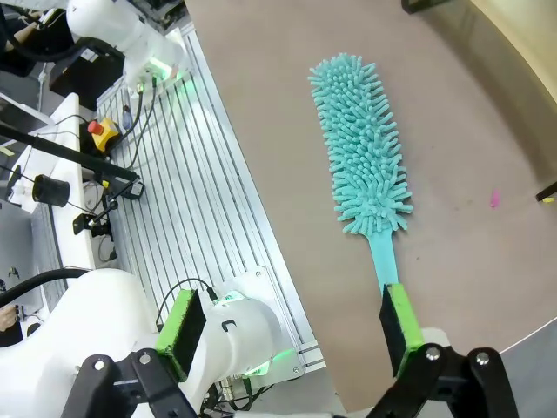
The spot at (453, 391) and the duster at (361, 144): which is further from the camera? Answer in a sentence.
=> Between the spot at (453, 391) and the duster at (361, 144), the more distant from the lens is the duster at (361, 144).
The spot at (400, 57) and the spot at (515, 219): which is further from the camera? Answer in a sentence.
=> Between the spot at (400, 57) and the spot at (515, 219), the more distant from the lens is the spot at (400, 57).
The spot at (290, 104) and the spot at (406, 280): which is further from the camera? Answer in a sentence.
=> Between the spot at (290, 104) and the spot at (406, 280), the more distant from the lens is the spot at (290, 104).
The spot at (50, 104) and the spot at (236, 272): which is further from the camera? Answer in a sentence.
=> Between the spot at (50, 104) and the spot at (236, 272), the more distant from the lens is the spot at (50, 104).
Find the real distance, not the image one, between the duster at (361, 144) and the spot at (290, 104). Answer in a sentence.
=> Measured point to point, the duster at (361, 144) and the spot at (290, 104) are 15.8 cm apart.
